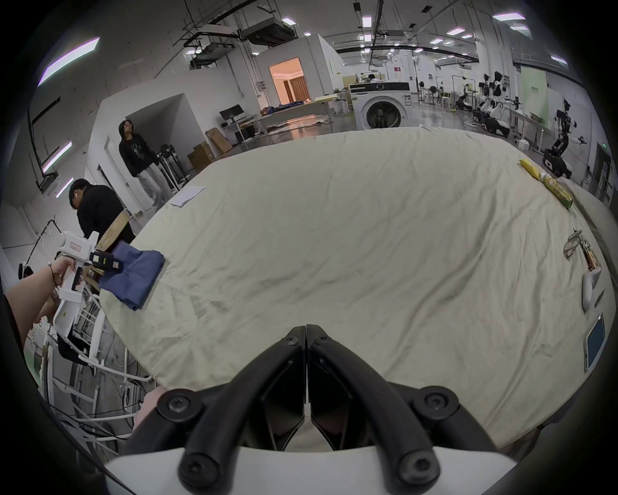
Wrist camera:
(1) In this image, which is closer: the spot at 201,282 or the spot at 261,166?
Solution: the spot at 201,282
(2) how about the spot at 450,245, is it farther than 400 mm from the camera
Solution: no
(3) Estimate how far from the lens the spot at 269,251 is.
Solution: 344 mm
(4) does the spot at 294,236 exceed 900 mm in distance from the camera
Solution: no
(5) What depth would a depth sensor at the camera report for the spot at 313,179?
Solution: 492 mm
